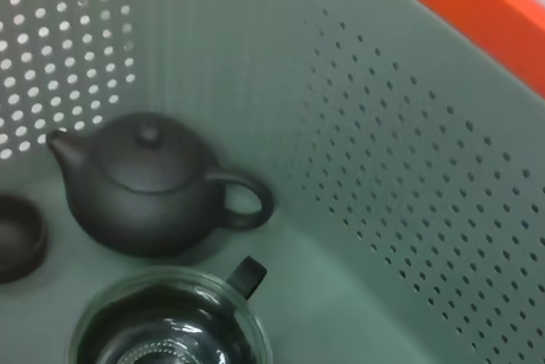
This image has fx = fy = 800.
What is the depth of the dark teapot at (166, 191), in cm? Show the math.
True size ≈ 7.1 cm
Edges: (141, 113), (185, 248)
Size in the image = √((185 − 141)² + (248 − 113)²) = 142 px
Depth = focal length × true size / size in the image = 800 × 7.1 / 142 = 40.0 cm
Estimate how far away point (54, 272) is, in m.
0.41
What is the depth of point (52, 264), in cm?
40.9
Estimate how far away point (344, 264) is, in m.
0.43
